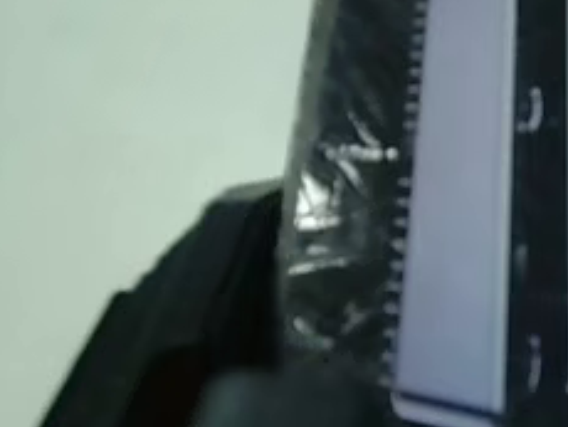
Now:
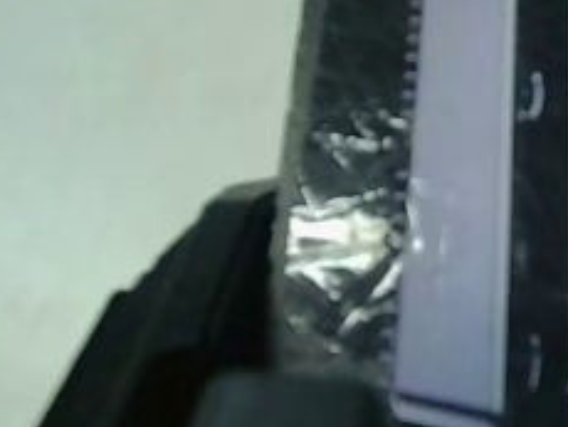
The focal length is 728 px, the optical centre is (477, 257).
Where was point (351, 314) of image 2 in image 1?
moved
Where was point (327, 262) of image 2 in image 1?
moved
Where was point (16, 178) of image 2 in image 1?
hidden
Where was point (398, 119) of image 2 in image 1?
moved
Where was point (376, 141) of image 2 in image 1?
moved
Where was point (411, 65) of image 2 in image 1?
moved
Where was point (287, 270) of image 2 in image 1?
moved
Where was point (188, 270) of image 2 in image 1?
on the gripper
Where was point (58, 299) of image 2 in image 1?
hidden
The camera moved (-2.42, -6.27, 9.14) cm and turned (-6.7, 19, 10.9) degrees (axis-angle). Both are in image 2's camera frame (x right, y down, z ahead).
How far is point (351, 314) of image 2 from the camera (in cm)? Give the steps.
Same point in image 1: it moved, so can't triangulate
Estimated depth ≈ 9.4 cm
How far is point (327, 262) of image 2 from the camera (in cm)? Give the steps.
Same point in image 1: it moved, so can't triangulate
Estimated depth ≈ 9.6 cm
